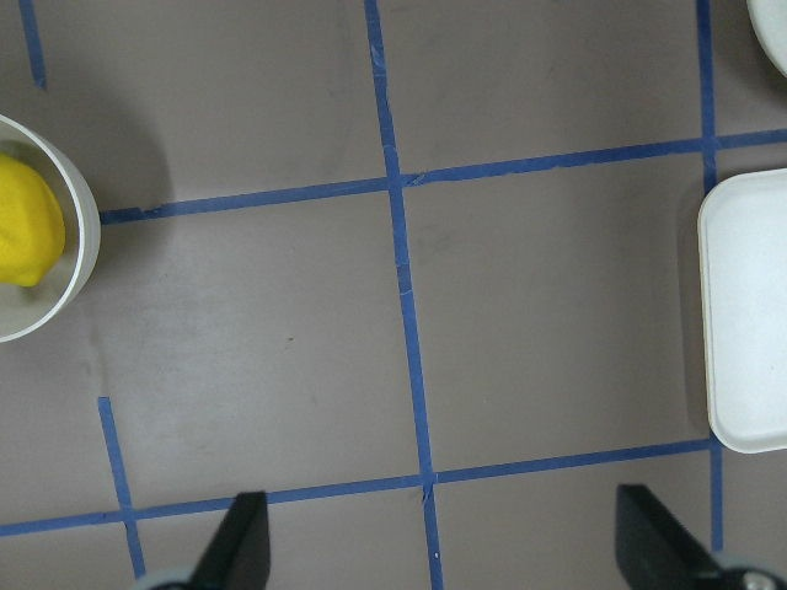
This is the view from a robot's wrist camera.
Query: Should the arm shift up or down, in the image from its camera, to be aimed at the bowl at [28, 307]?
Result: up
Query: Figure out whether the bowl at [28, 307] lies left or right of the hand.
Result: left
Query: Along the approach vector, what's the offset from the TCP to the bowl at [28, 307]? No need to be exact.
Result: 0.27 metres
